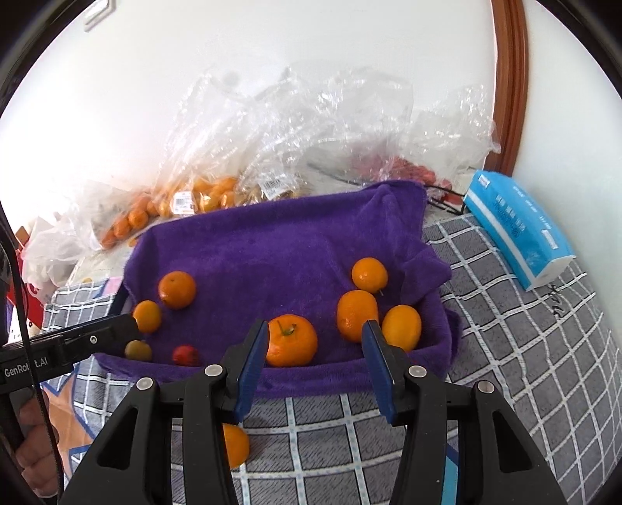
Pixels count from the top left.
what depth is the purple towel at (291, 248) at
26.7cm
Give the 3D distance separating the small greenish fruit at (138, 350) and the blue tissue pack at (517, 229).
40.6cm
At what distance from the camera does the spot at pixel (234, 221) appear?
28.9cm
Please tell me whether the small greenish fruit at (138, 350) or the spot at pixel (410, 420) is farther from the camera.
The small greenish fruit at (138, 350)
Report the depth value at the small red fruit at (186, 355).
16.8cm
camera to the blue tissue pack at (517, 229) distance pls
19.1cm
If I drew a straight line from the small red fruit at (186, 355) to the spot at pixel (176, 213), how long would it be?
27.5cm
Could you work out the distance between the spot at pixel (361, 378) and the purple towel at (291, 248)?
16.3cm
